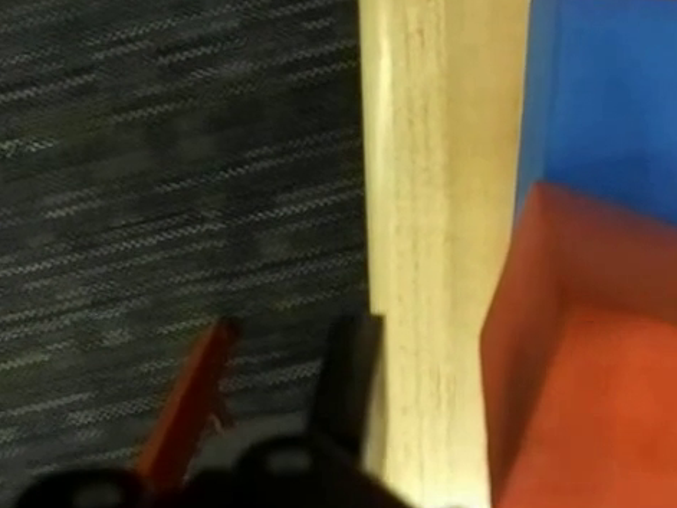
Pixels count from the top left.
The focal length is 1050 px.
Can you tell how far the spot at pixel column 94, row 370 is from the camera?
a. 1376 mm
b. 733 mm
a. 1376 mm
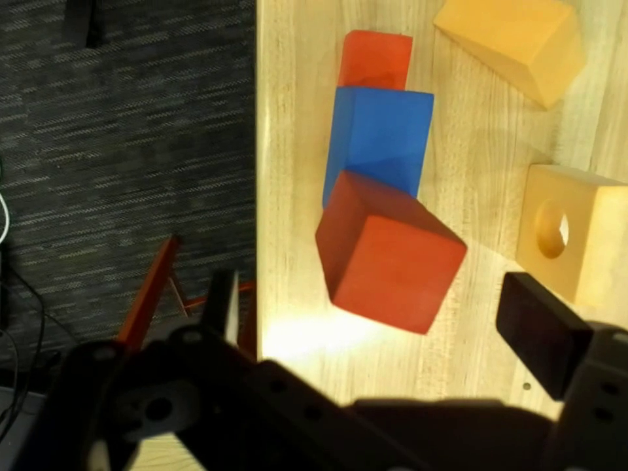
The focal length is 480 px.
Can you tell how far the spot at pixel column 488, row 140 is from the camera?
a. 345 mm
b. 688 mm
a. 345 mm
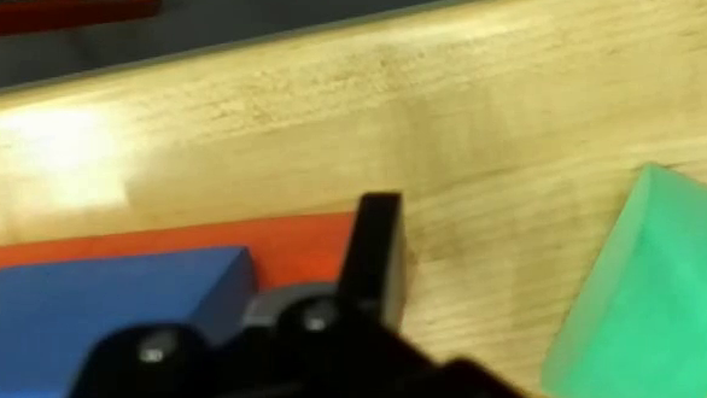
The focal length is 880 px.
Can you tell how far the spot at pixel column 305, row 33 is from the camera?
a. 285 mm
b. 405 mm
a. 285 mm
